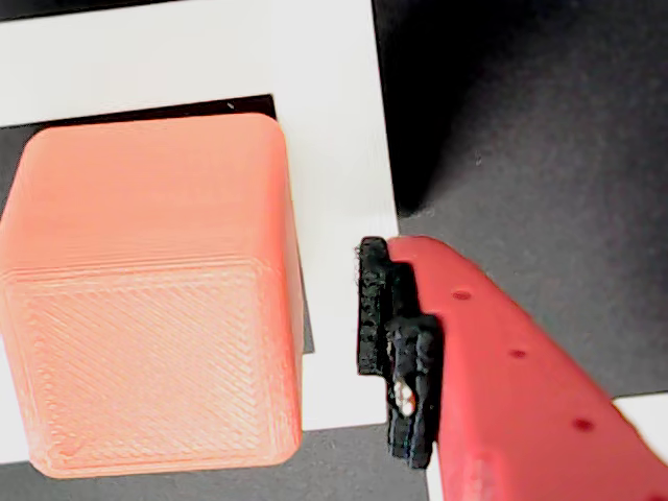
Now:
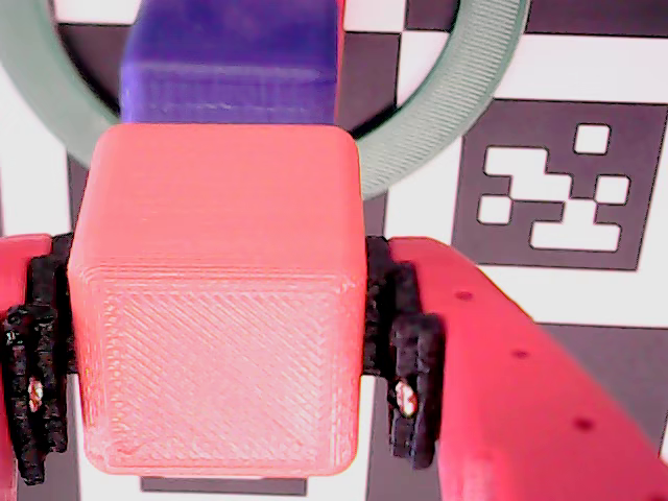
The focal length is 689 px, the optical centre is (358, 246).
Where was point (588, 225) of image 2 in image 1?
out of view
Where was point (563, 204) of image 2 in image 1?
out of view
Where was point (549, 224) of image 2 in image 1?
out of view
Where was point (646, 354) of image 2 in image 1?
out of view
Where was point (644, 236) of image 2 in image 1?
out of view
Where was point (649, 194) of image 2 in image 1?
out of view
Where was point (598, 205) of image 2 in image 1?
out of view
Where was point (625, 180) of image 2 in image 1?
out of view
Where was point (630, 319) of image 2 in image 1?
out of view
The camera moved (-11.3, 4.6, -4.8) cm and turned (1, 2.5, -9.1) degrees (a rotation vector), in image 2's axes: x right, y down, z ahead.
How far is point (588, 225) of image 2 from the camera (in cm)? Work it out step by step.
Same point in image 1: out of view, so can't triangulate
Depth ≈ 11.6 cm
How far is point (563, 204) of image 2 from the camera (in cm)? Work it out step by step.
Same point in image 1: out of view, so can't triangulate
Depth ≈ 11.4 cm
